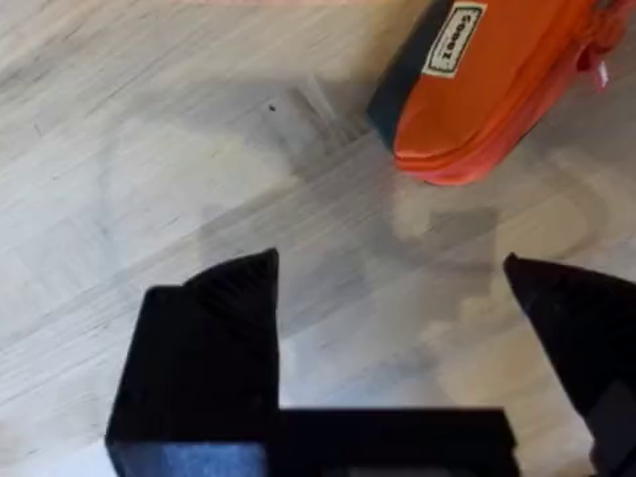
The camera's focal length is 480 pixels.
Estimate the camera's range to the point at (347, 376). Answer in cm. 33.4 cm
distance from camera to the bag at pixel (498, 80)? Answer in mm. 226 mm
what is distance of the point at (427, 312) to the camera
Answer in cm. 33.0 cm
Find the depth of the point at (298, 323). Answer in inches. 12.8 in
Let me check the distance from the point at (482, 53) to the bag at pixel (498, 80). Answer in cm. 1.9 cm
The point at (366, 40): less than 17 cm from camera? Nope
